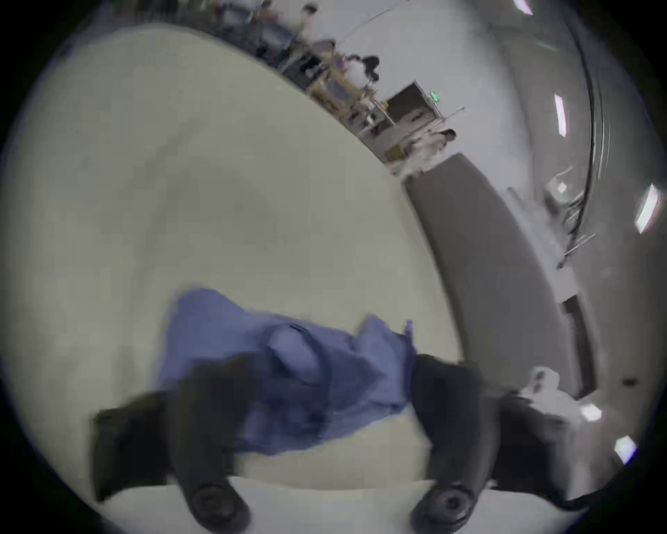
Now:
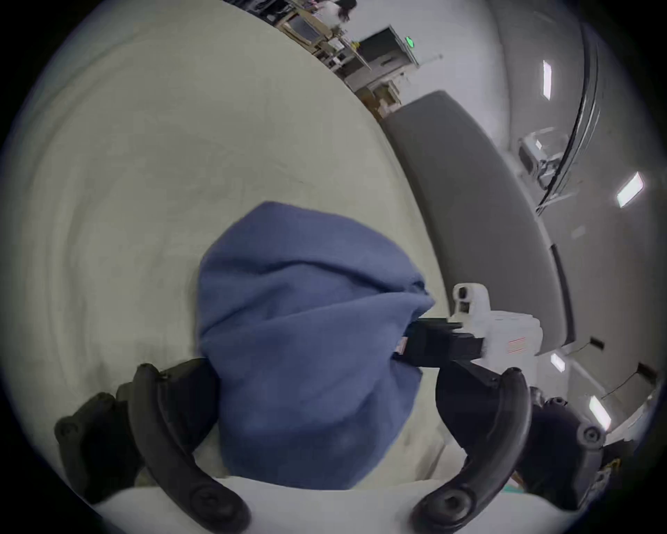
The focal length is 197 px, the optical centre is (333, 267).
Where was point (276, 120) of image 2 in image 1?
[311, 232]
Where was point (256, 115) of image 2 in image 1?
[298, 231]
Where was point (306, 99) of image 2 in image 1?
[334, 200]
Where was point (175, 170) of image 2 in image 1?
[258, 278]
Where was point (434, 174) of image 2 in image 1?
[450, 242]
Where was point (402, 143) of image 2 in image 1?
[423, 213]
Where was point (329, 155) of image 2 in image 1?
[348, 251]
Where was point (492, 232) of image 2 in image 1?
[502, 293]
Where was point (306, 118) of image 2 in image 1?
[333, 221]
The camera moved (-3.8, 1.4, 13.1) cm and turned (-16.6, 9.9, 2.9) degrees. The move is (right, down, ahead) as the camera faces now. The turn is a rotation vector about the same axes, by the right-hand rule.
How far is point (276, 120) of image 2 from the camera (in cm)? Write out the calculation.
In image 1: (311, 232)
Lens distortion: too large to triangulate
Depth: about 18.9 cm
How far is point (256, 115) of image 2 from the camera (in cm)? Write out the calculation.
In image 1: (298, 231)
Lens distortion: too large to triangulate
Depth: about 16.4 cm
